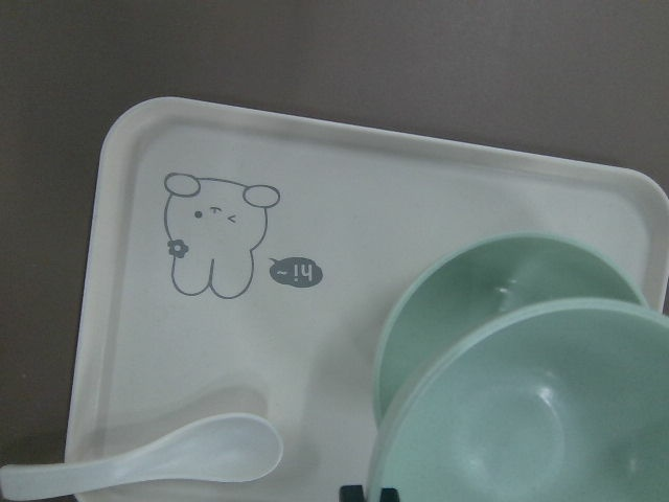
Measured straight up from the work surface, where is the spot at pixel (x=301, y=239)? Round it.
0 cm
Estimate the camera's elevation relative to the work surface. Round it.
26 cm
